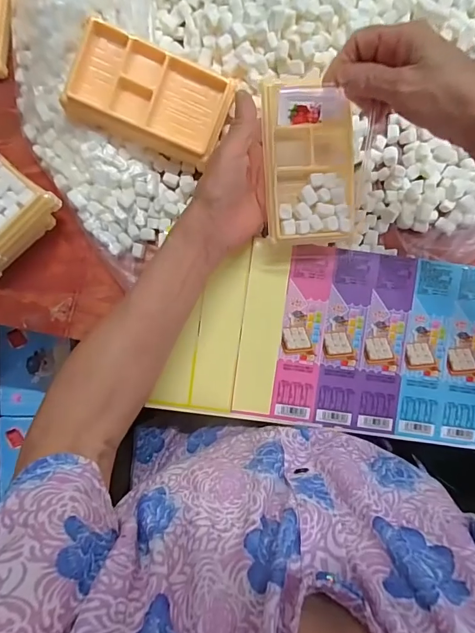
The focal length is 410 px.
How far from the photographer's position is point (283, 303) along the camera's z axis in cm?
39.3

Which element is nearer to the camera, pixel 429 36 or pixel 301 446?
pixel 429 36

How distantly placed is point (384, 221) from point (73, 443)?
33.8 cm

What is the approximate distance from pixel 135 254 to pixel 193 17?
0.239 m

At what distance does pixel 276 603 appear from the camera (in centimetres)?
21.3

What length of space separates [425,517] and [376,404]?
13.2cm

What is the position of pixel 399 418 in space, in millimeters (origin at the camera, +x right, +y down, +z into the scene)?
(158, 99, 402)

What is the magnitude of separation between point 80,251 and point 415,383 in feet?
1.155

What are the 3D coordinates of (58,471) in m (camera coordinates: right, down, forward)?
(-0.117, 0.101, 0.269)

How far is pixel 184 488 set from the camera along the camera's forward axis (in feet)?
1.004

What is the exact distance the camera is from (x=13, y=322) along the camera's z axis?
1.306 feet

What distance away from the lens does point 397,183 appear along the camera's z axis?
40.4cm

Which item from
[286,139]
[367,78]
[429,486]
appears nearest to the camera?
[367,78]

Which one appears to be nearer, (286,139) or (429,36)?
(429,36)

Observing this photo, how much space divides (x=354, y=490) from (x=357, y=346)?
0.466 ft

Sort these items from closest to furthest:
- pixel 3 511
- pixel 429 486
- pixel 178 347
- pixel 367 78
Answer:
pixel 3 511, pixel 367 78, pixel 429 486, pixel 178 347

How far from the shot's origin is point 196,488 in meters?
0.304

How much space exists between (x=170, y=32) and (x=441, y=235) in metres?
0.336

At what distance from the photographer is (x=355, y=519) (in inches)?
11.26

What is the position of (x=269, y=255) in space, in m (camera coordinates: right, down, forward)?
(0.030, -0.058, 0.388)

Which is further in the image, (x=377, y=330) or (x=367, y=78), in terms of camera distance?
(x=377, y=330)

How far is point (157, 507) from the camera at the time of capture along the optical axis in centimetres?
29.5

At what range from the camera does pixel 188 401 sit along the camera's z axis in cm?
40.1
